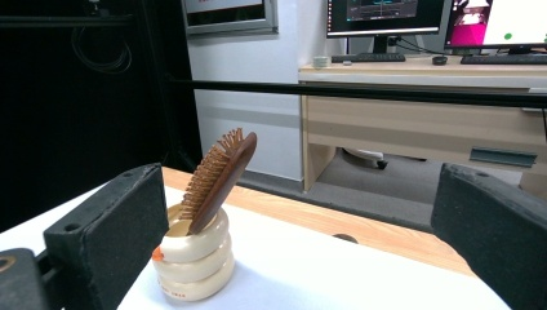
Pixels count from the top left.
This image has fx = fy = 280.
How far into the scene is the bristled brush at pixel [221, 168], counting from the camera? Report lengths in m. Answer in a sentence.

From the lens, the bristled brush at pixel [221, 168] is about 0.282 metres away.

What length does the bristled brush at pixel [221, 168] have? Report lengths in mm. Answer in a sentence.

The estimated length of the bristled brush at pixel [221, 168] is 109 millimetres.

